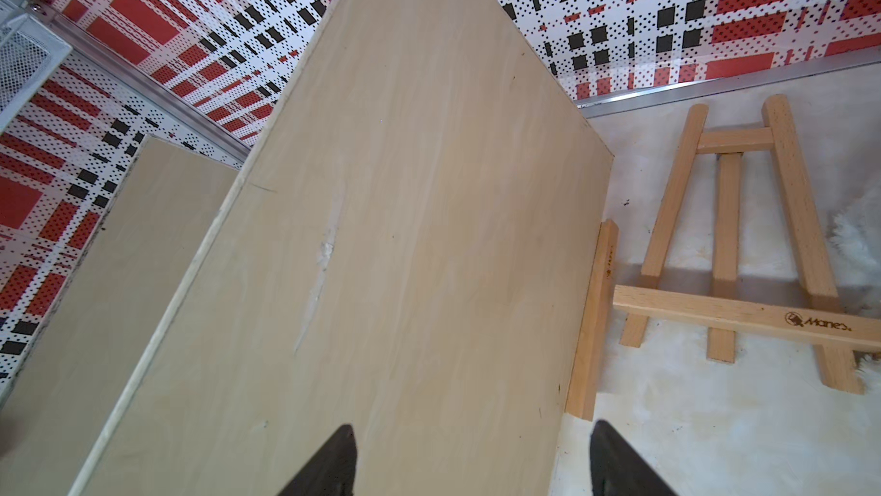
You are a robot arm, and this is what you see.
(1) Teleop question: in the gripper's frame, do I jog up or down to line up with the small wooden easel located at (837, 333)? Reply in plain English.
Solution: In the gripper frame, the vertical direction toward the small wooden easel located at (837, 333) is down.
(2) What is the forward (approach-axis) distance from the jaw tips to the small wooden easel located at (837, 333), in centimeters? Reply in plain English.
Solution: The forward distance from the fingertips along the approach axis to the small wooden easel located at (837, 333) is 14 cm.
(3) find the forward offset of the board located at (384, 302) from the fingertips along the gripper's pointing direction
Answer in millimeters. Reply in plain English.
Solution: The gripper's remaining advance to be level with the board located at (384, 302) is 103 mm.
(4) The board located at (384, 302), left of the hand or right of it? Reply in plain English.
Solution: Aligning the TCP with the board located at (384, 302) requires a shift to the left.
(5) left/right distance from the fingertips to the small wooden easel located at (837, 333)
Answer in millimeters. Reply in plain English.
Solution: To be in line with the small wooden easel located at (837, 333), the fingertips should slide 285 mm right.
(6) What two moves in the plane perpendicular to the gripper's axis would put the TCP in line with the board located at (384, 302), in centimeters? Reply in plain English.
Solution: The alignment correction needed for the board located at (384, 302) in the gripper's frame is 5 cm left and 2 cm down.
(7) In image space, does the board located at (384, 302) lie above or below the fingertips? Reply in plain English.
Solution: The board located at (384, 302) appears above the fingertips in the camera image.
